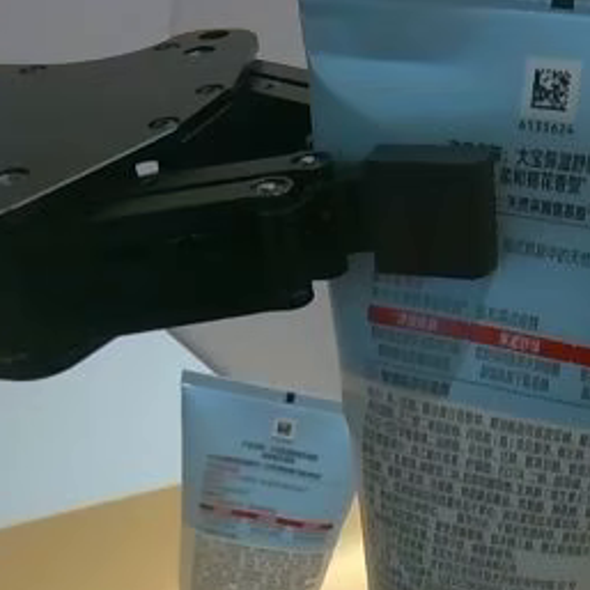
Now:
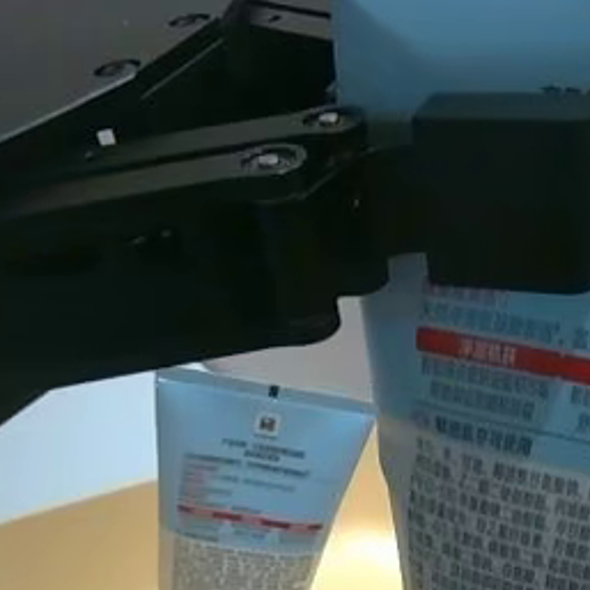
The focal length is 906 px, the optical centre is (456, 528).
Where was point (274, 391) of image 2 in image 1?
[290, 398]
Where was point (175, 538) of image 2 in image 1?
[196, 534]
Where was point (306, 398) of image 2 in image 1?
[319, 404]
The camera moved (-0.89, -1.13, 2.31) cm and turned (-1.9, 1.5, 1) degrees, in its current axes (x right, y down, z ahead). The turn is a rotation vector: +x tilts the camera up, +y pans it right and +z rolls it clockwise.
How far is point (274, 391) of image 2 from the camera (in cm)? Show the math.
Same point in image 1: (290, 398)
Lens distortion: small
Without the rotation = (290, 398) rotated by (1.9, -1.5, -1) degrees = (262, 370)
Parallax in y = 370 - 391 = -21 px
Pixels from centre = 370 - 528 = -158 px
Depth = (focal length · move down - pixels from centre · move ahead) / parallax = (906 · (-1.13) - (-158) · 2.31) / (-21) = (-1023.78 - (-364.98)) / (-21) = -658.8 / (-21) = 31.4 cm
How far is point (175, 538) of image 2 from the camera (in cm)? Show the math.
Same point in image 1: (196, 534)
Lens distortion: small
Without the rotation = (196, 534) rotated by (1.9, -1.5, -1) degrees = (170, 509)
Parallax in y = 509 - 538 = -29 px
Pixels from centre = 509 - 528 = -19 px
Depth = (focal length · move down - pixels from centre · move ahead) / parallax = (906 · (-1.13) - (-19) · 2.31) / (-29) = (-1023.78 - (-43.89)) / (-29) = -979.89 / (-29) = 33.8 cm
